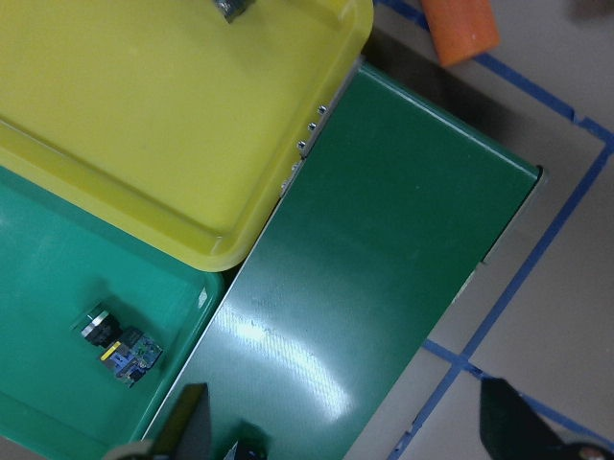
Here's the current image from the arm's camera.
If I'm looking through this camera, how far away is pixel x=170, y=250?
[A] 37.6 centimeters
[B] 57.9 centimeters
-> [A]
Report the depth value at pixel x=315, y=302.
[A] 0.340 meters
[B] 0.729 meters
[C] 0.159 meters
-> [A]
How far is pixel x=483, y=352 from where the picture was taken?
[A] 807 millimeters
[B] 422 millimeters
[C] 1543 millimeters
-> [B]
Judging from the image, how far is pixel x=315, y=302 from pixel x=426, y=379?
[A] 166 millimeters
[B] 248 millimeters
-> [A]
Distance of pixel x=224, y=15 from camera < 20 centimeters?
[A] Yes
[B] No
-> [B]
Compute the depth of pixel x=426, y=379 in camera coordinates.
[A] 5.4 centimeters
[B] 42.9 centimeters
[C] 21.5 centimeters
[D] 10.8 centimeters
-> [B]
